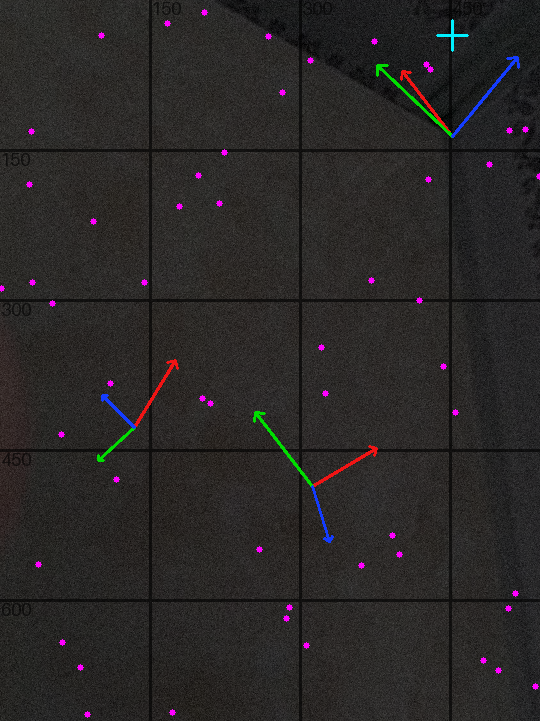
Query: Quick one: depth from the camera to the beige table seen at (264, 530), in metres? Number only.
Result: 0.520
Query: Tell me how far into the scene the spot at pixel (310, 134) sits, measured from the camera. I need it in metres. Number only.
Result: 0.713
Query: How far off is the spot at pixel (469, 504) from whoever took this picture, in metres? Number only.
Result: 0.628
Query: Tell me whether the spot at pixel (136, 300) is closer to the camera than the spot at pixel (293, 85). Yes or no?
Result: Yes
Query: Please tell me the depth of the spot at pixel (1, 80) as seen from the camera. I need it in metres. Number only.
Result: 0.560
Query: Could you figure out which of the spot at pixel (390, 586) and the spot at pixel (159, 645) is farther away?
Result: spot at pixel (390, 586)
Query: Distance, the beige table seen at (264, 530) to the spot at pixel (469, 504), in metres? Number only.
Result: 0.167
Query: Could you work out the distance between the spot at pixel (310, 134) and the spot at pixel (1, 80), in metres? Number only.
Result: 0.232
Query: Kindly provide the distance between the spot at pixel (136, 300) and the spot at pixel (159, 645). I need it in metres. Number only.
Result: 0.188
